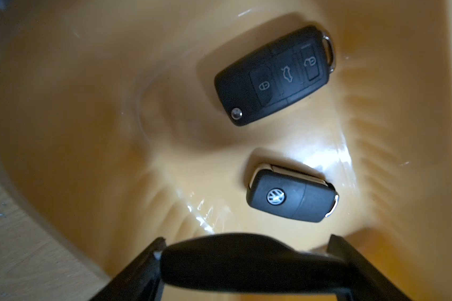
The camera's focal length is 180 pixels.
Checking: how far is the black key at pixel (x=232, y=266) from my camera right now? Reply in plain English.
Approximately 0.063m.
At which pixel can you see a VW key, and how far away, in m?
(x=289, y=196), 0.127m
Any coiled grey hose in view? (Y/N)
N
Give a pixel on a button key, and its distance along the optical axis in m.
(x=273, y=77), 0.098m
